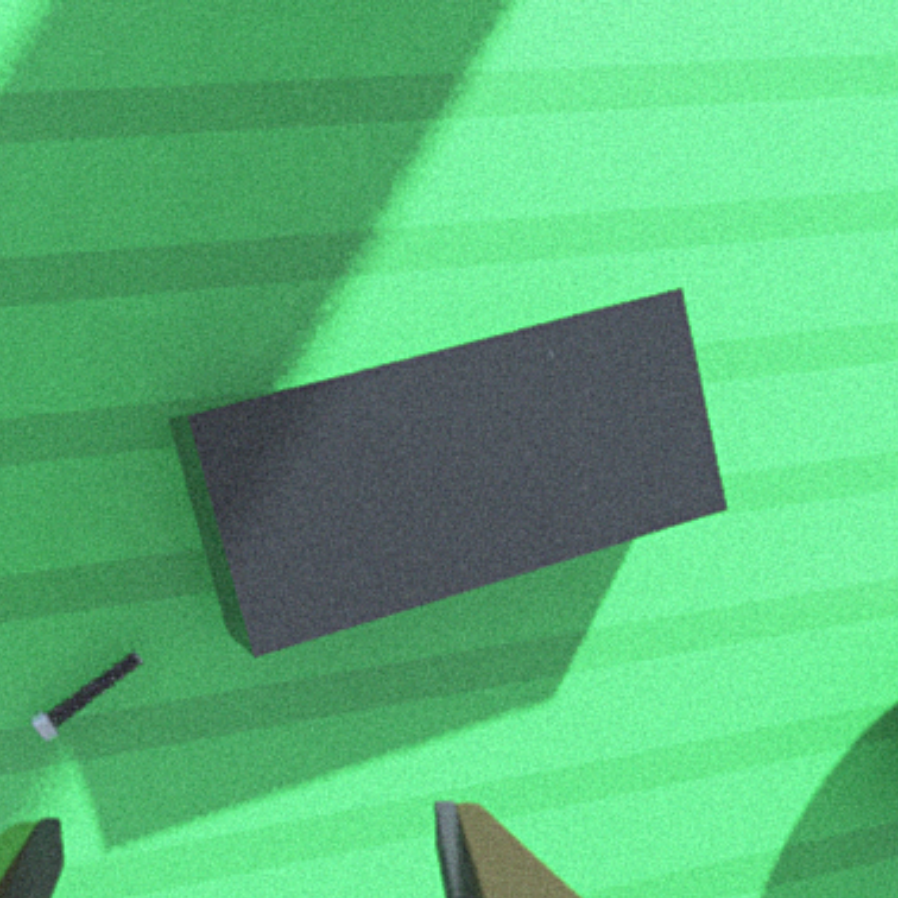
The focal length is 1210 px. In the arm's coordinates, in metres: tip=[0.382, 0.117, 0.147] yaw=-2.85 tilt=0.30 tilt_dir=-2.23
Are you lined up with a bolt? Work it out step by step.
Bolt: pixel (81, 697)
Where the gripper would land: (147, 658)
Offset right in the image ≈ -0.013 m
Offset up in the image ≈ -0.005 m
Image right, in the arm's axes = (cos(yaw), sin(yaw)) = (cos(-2.85), sin(-2.85)) = (-0.958, -0.287)
Image up, in the arm's axes = (-sin(yaw), cos(yaw)) = (0.287, -0.958)
Move = offset right × image right + offset up × image up = -0.013 × (-0.958, -0.287) + (-0.005) × (0.287, -0.958) = (0.011, 0.009) m
Goal = tip + move = (0.382, 0.117) + (0.011, 0.009) = (0.393, 0.126) m
Length of the move = √(0.011² + 0.009²) = 0.014 m
Lined up (within 0.02 m)? 0.014 < 0.02, so yes
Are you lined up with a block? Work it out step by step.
Block: pixel (450, 469)
Where the gripper would land: (147, 658)
Offset right in the image ≈ 0.053 m
Offset up in the image ≈ 0.035 m
Image right, in the arm's axes = (cos(yaw), sin(yaw)) = (cos(-2.85), sin(-2.85)) = (-0.958, -0.287)
Image up, in the arm's axes = (-sin(yaw), cos(yaw)) = (0.287, -0.958)
Move = offset right × image right + offset up × image up = 0.053 × (-0.958, -0.287) + 0.035 × (0.287, -0.958) = (-0.041, -0.049) m
Goal = tip + move = (0.382, 0.117) + (-0.041, -0.049) = (0.341, 0.068) m
Length of the move = √((-0.041)² + (-0.049)²) = 0.064 m
Lined up (within 0.02 m)? 0.064 ≥ 0.02, so no
